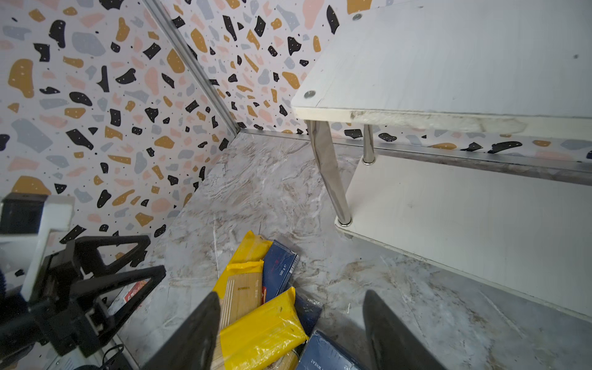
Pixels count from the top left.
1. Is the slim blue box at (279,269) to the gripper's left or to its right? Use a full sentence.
The slim blue box at (279,269) lies to the gripper's left.
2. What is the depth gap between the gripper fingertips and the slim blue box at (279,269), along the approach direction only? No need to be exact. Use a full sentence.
Looking down the gripper's axis, the fingertips are behind the slim blue box at (279,269) by 0.27 meters.
